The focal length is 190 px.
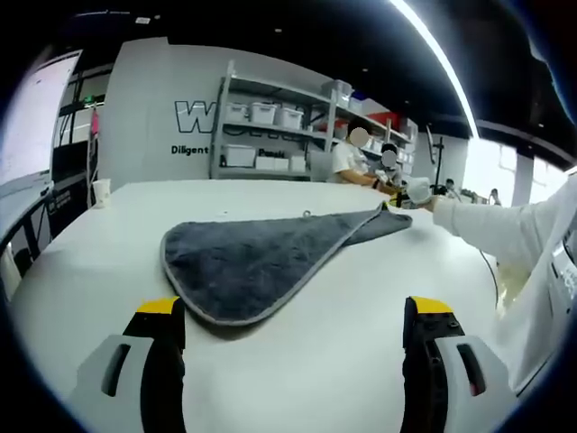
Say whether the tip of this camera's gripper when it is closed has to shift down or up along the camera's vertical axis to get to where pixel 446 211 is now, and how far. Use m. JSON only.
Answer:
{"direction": "up", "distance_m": 0.065}

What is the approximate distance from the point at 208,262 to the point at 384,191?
1.440 meters

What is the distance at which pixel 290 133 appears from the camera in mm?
2881

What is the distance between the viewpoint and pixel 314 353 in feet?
0.476

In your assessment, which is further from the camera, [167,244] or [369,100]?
[369,100]

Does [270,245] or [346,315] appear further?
[270,245]

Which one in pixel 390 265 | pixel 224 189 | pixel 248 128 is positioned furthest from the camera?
pixel 248 128

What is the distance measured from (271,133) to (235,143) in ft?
1.934

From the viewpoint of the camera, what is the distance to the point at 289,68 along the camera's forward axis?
248.6cm

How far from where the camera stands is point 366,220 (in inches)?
20.92

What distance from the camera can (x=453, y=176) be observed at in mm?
4139

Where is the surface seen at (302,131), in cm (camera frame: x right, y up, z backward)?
(12.9, 109.3, -228.0)

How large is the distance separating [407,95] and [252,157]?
11.905ft

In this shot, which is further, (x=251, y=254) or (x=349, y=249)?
(x=349, y=249)

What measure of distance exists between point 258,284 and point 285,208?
381 mm

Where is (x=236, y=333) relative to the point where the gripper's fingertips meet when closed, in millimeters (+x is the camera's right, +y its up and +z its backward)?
(-52, -64, -33)

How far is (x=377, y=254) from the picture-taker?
1.164 feet

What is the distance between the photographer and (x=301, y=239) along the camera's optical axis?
0.368 meters

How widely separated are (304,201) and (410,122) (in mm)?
5384

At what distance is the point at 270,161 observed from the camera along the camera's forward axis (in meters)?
2.409

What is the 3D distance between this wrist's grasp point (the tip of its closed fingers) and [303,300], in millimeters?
110

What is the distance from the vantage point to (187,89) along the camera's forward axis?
1.877 m

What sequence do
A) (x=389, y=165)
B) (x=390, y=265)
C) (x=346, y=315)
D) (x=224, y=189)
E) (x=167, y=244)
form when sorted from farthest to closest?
(x=389, y=165)
(x=224, y=189)
(x=390, y=265)
(x=167, y=244)
(x=346, y=315)

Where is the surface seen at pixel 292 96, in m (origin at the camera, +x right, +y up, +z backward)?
(0.002, 1.730, -2.382)

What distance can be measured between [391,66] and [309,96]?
1693 millimetres

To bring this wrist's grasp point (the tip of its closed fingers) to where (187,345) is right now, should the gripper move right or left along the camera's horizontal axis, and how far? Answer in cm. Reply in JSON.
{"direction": "left", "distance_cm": 9.4}

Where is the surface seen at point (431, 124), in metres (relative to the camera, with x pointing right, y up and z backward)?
(4.109, 2.735, -4.040)
